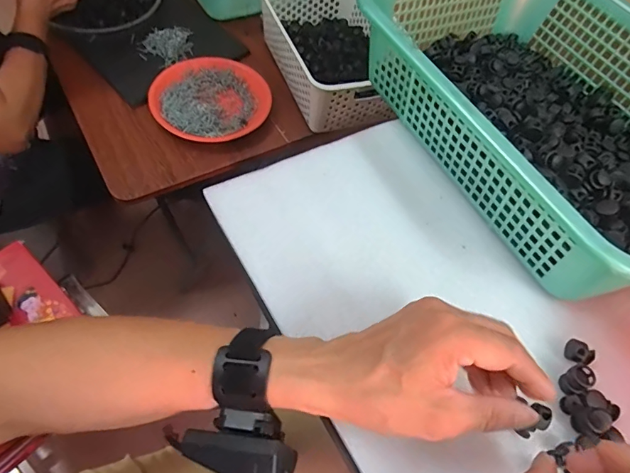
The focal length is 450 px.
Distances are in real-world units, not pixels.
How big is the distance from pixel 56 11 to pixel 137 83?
6.58 inches

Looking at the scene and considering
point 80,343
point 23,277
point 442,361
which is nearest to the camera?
point 442,361

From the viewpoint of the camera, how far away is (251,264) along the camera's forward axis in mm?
375

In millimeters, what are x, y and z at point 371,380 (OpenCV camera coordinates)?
(33, 83, 261)

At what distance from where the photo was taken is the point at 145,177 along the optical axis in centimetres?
65.3

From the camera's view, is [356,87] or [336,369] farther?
[356,87]

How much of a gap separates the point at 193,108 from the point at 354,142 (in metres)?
0.385

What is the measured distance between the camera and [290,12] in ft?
2.830

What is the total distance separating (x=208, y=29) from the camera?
2.910 feet

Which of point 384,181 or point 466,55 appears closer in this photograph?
point 384,181

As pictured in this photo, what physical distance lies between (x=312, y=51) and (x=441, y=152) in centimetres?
41.7

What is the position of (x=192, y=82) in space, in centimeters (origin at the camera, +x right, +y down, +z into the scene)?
(-21.3, -26.7, 77.0)

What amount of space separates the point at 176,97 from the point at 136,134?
0.098m

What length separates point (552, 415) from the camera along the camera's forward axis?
0.330 m

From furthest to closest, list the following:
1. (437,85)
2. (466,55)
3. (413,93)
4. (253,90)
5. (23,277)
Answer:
(253,90)
(23,277)
(466,55)
(413,93)
(437,85)

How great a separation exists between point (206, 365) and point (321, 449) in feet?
0.802

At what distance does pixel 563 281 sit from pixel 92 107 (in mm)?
733

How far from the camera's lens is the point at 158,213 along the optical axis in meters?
1.143

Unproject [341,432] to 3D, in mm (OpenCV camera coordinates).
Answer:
(18, 135, 310)

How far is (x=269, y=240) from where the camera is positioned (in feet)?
1.264

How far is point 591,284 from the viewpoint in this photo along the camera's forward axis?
1.141 feet

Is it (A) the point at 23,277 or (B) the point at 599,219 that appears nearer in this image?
(B) the point at 599,219

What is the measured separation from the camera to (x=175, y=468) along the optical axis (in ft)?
1.438
